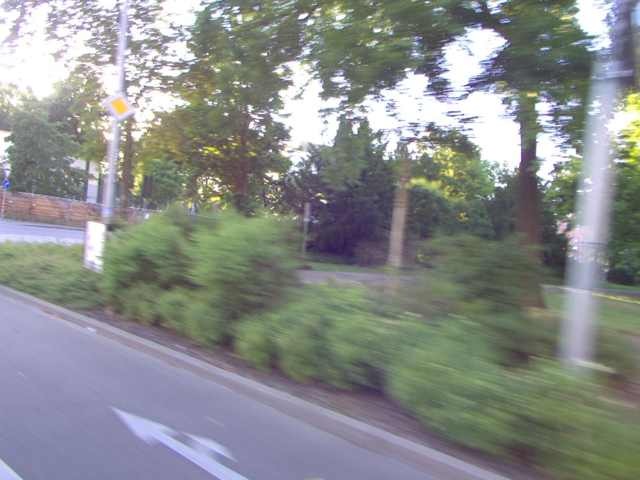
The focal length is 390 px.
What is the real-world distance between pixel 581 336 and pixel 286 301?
3.42 metres

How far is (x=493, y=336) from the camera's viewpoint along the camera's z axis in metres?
4.81

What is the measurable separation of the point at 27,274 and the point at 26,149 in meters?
30.8

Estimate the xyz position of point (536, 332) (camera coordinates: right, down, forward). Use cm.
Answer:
(303, 124, 532)

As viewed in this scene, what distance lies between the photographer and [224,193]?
69.3 ft

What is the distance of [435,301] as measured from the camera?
16.0ft

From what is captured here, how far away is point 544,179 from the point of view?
407 inches

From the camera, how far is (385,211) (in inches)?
1038

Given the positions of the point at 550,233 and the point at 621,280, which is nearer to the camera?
the point at 550,233

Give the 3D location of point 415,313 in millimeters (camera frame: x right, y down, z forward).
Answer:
(1216, 891, 4903)

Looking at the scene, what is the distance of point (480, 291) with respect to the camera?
586 cm

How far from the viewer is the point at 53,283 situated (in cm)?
672

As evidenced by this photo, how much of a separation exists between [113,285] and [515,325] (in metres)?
5.81

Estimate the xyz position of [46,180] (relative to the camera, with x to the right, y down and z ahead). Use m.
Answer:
(-23.47, -4.94, 35.71)

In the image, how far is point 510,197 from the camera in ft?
117

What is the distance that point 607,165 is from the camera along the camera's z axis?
146 inches

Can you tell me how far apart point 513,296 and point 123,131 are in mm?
9447

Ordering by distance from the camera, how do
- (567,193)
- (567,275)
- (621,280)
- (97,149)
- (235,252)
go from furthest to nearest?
(621,280) > (567,275) > (567,193) > (97,149) > (235,252)

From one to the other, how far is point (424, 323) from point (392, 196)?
768 inches

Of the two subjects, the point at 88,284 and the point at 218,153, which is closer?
the point at 88,284

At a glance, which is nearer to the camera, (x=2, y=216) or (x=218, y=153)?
(x=218, y=153)

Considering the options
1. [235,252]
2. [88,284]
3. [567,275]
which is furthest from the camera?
[567,275]

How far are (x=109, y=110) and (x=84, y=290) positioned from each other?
3092 millimetres
